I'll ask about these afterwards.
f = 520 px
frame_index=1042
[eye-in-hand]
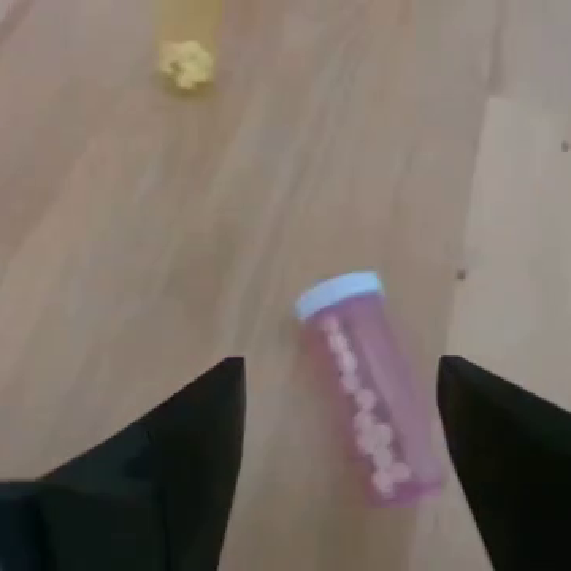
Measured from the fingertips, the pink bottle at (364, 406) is 5.0 cm away.
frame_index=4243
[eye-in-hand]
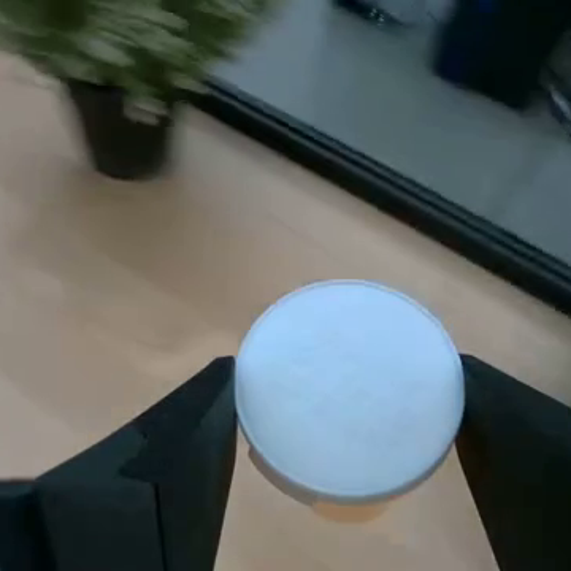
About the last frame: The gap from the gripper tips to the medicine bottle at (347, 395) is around 1.4 cm.
